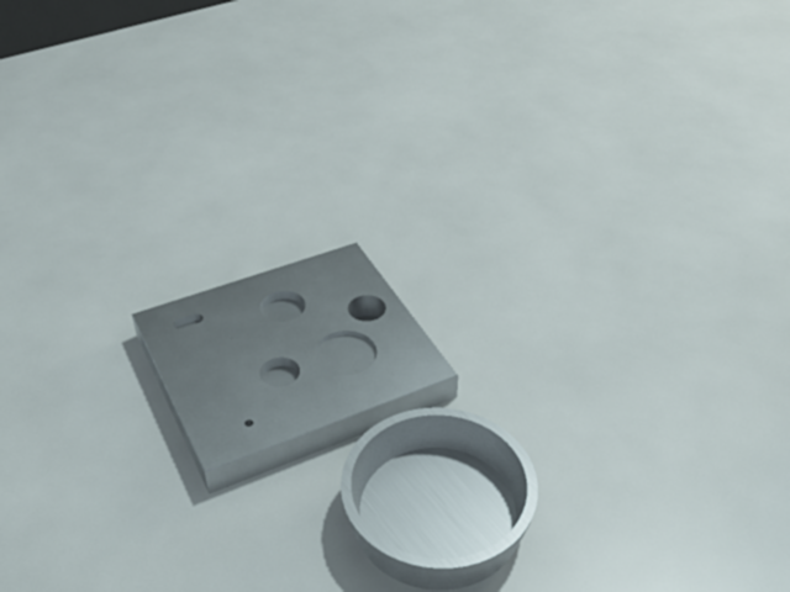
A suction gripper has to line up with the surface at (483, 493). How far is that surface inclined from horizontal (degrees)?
0

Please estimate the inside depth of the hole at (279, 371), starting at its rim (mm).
6

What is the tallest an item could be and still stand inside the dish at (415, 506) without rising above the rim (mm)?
19

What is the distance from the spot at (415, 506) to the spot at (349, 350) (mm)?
93

